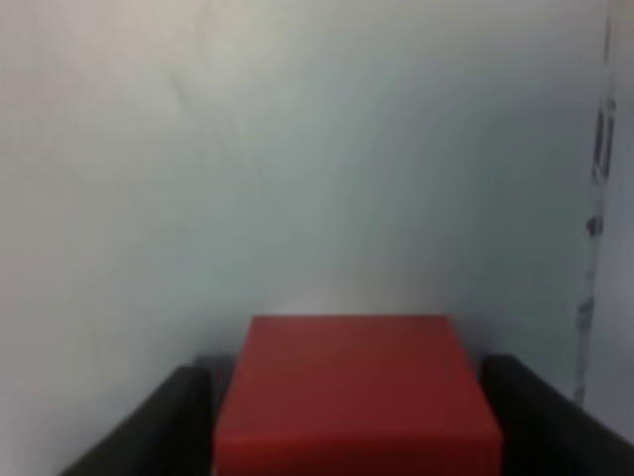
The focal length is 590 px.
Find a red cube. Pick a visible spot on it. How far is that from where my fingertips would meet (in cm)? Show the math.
Where the fingertips would meet: pixel (338, 395), depth ≈ 12.0 cm
Red cube: pixel (357, 397), depth ≈ 9.6 cm
Ahead = object depth - fingertip depth = 9.6 - 12.0 = -2.4 cm
Right of the fingertips ≈ 0.2 cm
Down from the fingertips ≈ -0.6 cm
Straight-line distance = √(ahead² + right² + down²) = √((-2.4)² + 0.2² + (-0.6)²) = 2.5 cm
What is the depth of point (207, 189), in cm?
11.6
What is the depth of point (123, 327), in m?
0.123
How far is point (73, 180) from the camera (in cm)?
11.4
